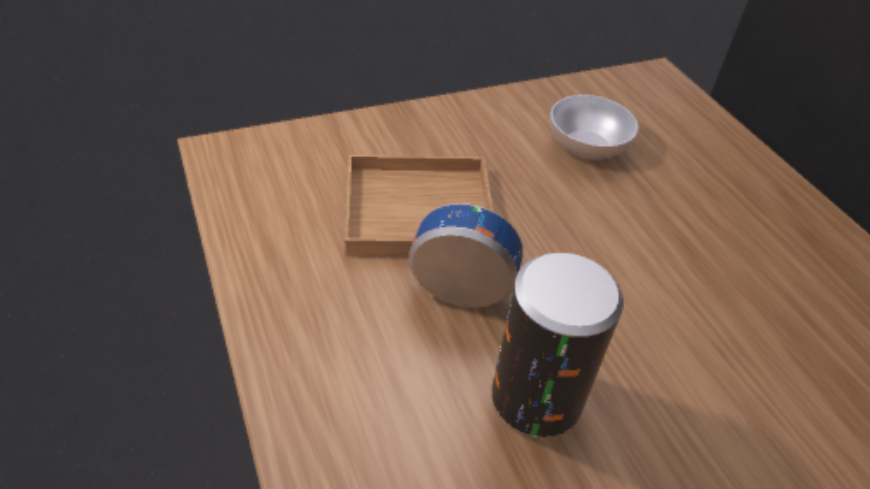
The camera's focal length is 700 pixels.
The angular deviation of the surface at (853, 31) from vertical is 0°.
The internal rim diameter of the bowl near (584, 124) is 8.5 cm.
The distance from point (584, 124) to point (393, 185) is 22.8 cm.
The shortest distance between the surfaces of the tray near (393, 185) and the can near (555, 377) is 11.0 cm.
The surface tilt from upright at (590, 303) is 90°.
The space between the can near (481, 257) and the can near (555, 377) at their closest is 4.1 cm.
